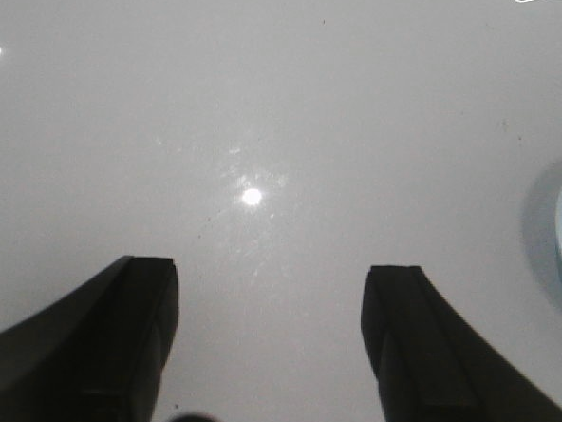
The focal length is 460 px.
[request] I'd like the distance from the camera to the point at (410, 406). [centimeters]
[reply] about 8.1 cm
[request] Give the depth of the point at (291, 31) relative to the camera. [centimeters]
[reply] about 49.1 cm
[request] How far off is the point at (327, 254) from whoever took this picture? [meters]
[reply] about 0.381 m
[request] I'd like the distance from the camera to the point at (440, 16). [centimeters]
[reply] about 47.6 cm
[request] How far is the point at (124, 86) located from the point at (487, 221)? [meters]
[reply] about 0.372 m
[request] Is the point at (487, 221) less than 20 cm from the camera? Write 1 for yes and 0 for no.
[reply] 0
